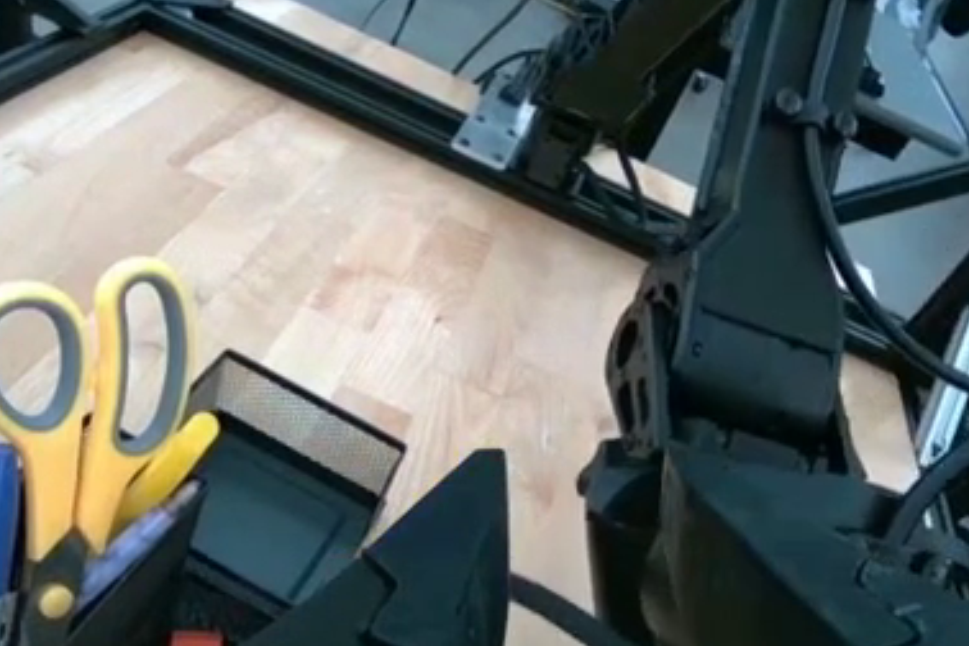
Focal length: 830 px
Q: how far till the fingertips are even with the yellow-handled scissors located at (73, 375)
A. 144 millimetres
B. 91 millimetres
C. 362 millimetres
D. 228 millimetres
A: A
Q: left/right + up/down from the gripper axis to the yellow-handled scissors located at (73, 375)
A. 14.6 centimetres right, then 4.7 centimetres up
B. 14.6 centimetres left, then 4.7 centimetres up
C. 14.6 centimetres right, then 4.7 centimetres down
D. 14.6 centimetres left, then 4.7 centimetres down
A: D
